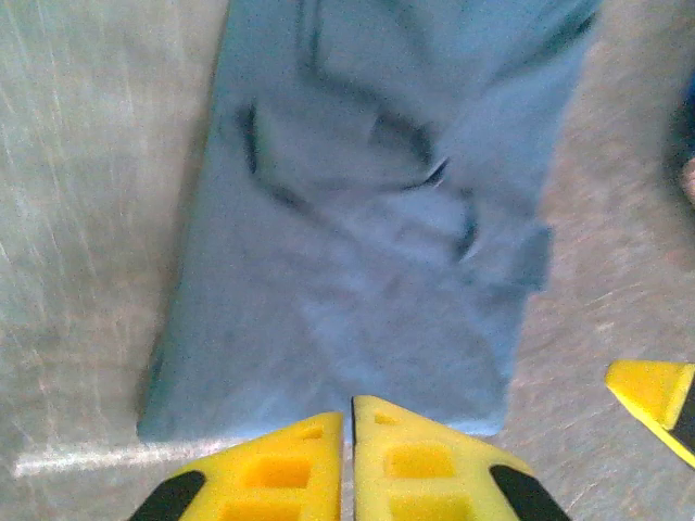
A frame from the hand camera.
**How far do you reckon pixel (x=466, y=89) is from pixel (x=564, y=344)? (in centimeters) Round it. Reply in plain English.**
The Euclidean distance from pixel (x=466, y=89) to pixel (x=564, y=344) measures 24 cm.

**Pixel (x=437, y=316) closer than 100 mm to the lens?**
nope

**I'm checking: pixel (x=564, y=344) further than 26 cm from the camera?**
yep

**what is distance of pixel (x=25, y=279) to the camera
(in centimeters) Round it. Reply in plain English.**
The camera is separated from pixel (x=25, y=279) by 18 cm.

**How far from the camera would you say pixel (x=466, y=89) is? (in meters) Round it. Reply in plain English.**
Seen from the camera, pixel (x=466, y=89) lies at a depth of 0.27 m.

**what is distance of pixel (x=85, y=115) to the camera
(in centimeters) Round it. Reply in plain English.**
The camera sees pixel (x=85, y=115) at a depth of 18 cm.

